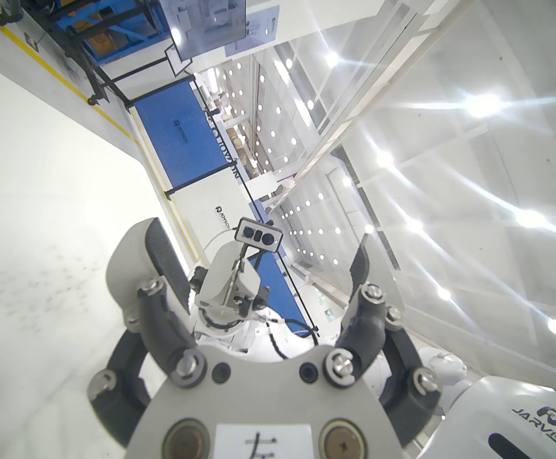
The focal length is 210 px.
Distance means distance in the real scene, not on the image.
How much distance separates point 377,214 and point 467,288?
2.294 meters

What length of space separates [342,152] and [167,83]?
164.35 inches

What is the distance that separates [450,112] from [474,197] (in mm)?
1508

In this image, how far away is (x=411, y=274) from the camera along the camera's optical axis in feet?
15.595

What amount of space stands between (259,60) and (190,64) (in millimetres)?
3681

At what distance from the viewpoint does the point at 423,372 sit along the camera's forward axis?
0.070 m

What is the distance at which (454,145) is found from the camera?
338.2 centimetres

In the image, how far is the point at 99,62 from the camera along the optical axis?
1.998m

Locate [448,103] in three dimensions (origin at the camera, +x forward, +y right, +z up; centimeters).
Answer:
(333.2, 305.7, 216.6)

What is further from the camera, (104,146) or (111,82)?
(111,82)

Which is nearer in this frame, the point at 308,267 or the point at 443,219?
the point at 443,219

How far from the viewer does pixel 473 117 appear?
311.4 centimetres

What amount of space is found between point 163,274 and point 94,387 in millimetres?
41

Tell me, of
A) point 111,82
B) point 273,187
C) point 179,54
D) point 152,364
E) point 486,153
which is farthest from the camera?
point 273,187

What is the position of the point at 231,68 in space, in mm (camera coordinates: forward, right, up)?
(5696, -1102, 4556)

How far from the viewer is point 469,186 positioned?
3378 millimetres

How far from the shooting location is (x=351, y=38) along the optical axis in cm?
369.1

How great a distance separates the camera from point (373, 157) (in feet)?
15.109

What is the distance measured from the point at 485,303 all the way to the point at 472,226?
60.58 inches

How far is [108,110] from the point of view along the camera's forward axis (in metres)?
2.158

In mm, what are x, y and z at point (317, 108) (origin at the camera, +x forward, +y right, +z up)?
(4959, 1141, 2938)

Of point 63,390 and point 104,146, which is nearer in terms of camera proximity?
point 63,390

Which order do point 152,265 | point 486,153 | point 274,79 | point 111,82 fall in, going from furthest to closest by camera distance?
point 274,79 > point 486,153 > point 111,82 > point 152,265
